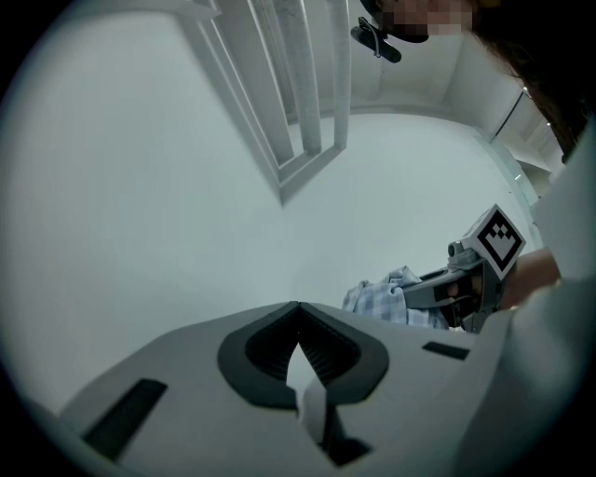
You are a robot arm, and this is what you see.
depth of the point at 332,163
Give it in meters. 0.916
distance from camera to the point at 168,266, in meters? 0.132
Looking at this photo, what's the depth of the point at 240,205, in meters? 0.355
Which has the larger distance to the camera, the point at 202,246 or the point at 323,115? point at 323,115
